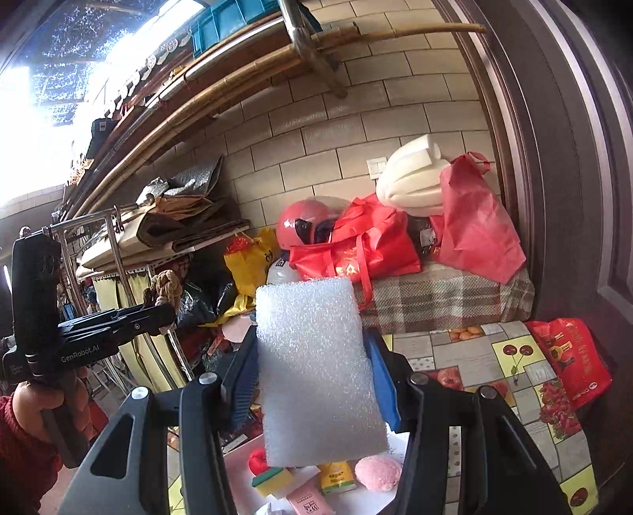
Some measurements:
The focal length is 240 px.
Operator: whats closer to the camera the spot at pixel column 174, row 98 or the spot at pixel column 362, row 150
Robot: In the comparison between the spot at pixel column 174, row 98 and the spot at pixel column 362, row 150, the closer to the camera is the spot at pixel column 174, row 98.
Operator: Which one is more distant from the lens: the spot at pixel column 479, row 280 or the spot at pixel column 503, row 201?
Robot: In terms of distance to the camera, between the spot at pixel column 479, row 280 and the spot at pixel column 503, row 201 the larger belongs to the spot at pixel column 503, row 201.
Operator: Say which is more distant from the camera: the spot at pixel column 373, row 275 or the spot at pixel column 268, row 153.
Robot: Comparing the spot at pixel column 268, row 153 and the spot at pixel column 373, row 275, the more distant object is the spot at pixel column 268, row 153.
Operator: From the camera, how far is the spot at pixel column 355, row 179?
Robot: The depth of the spot at pixel column 355, row 179 is 90.2 cm.
